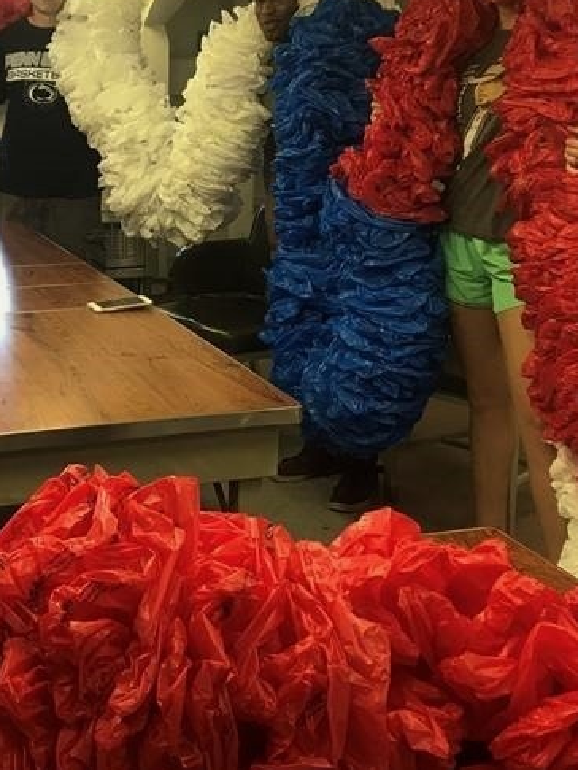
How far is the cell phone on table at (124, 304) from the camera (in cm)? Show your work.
Edge pixels: (88, 309), (151, 300)
Real span: about 16.0 cm
Span in pixels = sqrt((151 - 88)^2 + (309 - 300)^2) = 64 px
Focal length: about 1190 px
Distance from the camera = focal length * real span / span in pixels = 1190 * 16.0 / 64 = 297.5 cm
